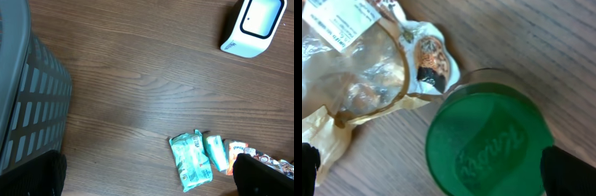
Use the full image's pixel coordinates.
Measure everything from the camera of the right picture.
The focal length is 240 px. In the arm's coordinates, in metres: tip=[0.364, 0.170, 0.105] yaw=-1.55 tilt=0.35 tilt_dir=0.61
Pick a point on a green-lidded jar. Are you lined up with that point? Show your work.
Green-lidded jar: at (488, 140)
Going straight down, the gripper lands at: (444, 130)
Error right in the picture ≈ 0.022 m
Error up in the picture ≈ -0.003 m
Picture right, in the arm's axes = (cos(yaw), sin(yaw)) = (cos(-1.55), sin(-1.55)) = (0.021, -1.000)
Picture up, in the arm's axes = (-sin(yaw), cos(yaw)) = (1.000, 0.021)
Move = error right × picture right + error up × picture up = 0.022 × (0.021, -1.000) + (-0.003) × (1.000, 0.021) = (-0.003, -0.022) m
Target = tip + move = (0.364, 0.170) + (-0.003, -0.022) = (0.361, 0.148) m
Distance to move = √((-0.003)² + (-0.022)²) = 0.022 m
Lined up (within 0.02 m)? 0.022 ≥ 0.02, so no
